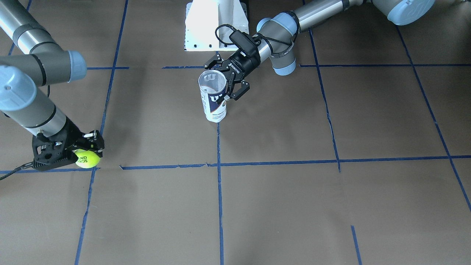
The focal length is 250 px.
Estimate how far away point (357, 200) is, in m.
0.808
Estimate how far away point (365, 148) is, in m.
0.884
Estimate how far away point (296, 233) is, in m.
0.756
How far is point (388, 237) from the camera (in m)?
0.766
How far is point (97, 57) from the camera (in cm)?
98.6
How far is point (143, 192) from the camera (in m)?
0.786
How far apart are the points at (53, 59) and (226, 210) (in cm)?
59.6
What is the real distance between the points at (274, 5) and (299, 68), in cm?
35.4
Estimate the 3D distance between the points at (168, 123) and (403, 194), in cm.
81.3
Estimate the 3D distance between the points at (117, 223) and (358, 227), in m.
0.726
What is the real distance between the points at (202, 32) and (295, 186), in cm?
71.2
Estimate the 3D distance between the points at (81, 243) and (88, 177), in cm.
19.3
